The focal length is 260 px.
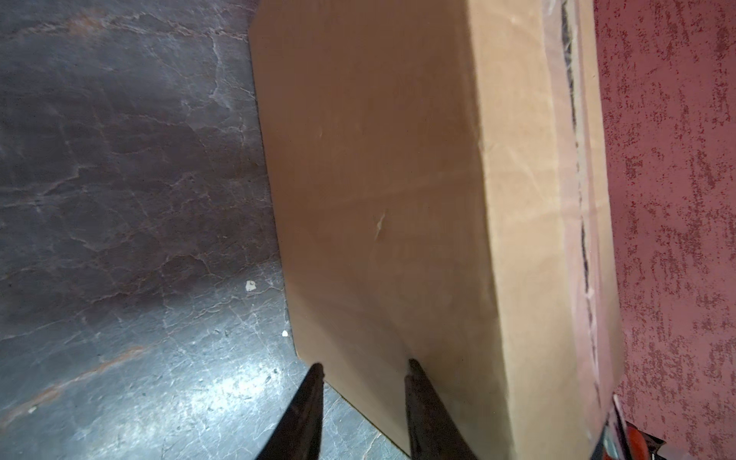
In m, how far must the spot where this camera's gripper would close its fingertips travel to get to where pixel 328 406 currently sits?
0.151

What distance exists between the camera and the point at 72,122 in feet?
0.446

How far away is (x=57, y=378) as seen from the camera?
0.423 ft

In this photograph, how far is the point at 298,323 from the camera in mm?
186

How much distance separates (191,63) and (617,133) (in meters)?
0.735

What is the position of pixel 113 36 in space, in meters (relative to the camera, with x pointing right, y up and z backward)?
(-0.143, 0.101, -0.147)

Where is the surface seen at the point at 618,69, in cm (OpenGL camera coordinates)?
(51.5, 30.2, -52.6)

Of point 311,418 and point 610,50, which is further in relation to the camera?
point 610,50

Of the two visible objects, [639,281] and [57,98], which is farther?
[639,281]

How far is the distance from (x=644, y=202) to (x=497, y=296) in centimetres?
68.1

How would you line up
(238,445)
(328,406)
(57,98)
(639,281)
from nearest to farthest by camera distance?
(57,98) < (238,445) < (328,406) < (639,281)

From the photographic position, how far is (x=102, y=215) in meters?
0.141

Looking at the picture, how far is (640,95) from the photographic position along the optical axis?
1.652ft

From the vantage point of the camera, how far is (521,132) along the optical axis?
0.069 metres

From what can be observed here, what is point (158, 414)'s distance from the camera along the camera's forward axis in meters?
0.151

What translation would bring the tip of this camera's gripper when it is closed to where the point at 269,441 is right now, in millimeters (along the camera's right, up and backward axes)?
(-22, 3, 32)

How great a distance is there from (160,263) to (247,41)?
15.5 cm

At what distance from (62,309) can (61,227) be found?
39 millimetres

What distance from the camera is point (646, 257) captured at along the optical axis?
51.2cm

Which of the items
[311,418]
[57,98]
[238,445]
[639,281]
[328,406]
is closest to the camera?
[311,418]

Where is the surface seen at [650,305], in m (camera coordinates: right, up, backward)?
(0.565, -0.142, -0.511)

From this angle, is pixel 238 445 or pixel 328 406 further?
pixel 328 406

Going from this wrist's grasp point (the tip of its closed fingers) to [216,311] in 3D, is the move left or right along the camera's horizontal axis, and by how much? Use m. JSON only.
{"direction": "left", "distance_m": 0.097}

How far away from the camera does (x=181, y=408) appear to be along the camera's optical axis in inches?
6.20

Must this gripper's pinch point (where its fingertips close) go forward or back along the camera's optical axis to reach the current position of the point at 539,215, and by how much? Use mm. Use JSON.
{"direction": "back", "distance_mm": 18}

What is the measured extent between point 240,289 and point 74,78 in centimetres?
13.9

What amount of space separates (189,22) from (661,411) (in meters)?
0.905
